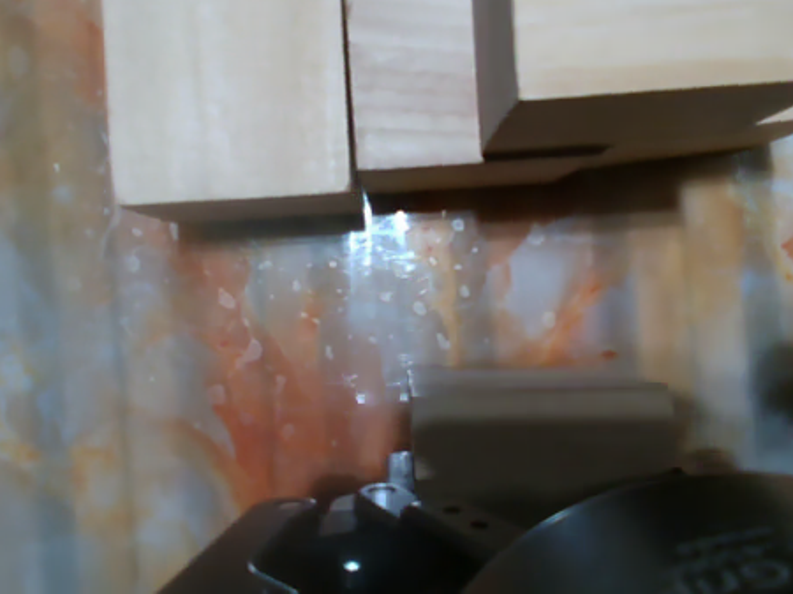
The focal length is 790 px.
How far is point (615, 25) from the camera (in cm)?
13.8
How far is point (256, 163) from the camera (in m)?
0.196
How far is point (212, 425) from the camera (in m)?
0.253
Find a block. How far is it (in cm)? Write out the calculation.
Location: (222, 27)
Edge pixels: (109, 93), (344, 79)
Apparent span = √((344 − 109)² + (93 − 79)²) = 235 px
True span ≈ 5.8 cm
Depth = focal length × true span / apparent span = 790 × 5.8 / 235 = 19.5 cm
